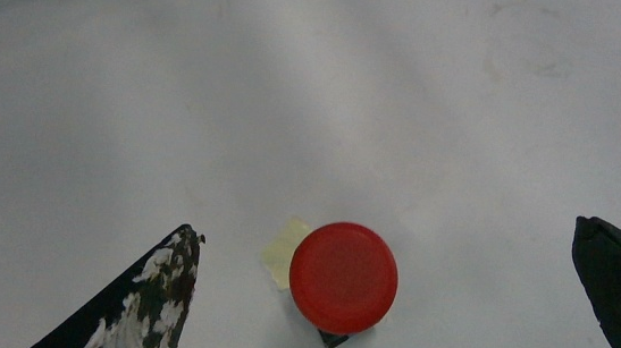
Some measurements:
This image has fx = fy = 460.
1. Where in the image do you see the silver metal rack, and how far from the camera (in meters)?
No silver metal rack in view, so I can't say.
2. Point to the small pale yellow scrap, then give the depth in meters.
x=279, y=251, 0.231 meters
